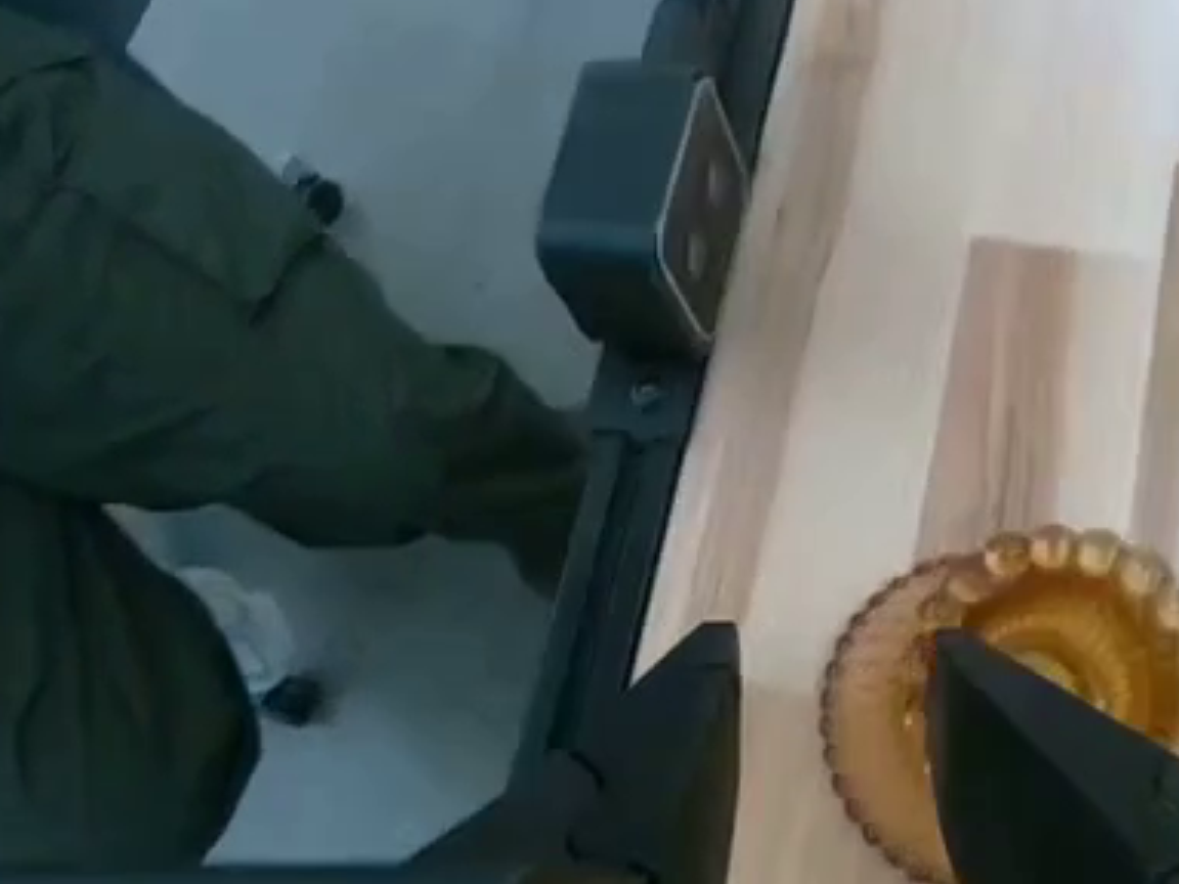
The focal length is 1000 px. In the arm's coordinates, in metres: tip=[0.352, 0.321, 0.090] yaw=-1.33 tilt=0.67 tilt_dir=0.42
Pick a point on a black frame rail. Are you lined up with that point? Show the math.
Black frame rail: at (627, 498)
Going straight down, the gripper lands at: (863, 725)
Offset right in the image ~ -0.048 m
Offset up in the image ~ 0.048 m
Image right, in the arm's axes = (cos(yaw), sin(yaw)) = (cos(-1.33), sin(-1.33)) = (0.238, -0.971)
Image up, in the arm's axes = (-sin(yaw), cos(yaw)) = (0.971, 0.238)
Move = offset right * image right + offset up * image up = -0.048 * (0.238, -0.971) + 0.048 * (0.971, 0.238) = (0.035, 0.058) m
New position = tip + move = (0.352, 0.321) + (0.035, 0.058) = (0.387, 0.379) m
Length of the move = sqrt(0.035**2 + 0.058**2) = 0.068 m
Lined up (within 0.02 m)? 0.068 >= 0.02, so no
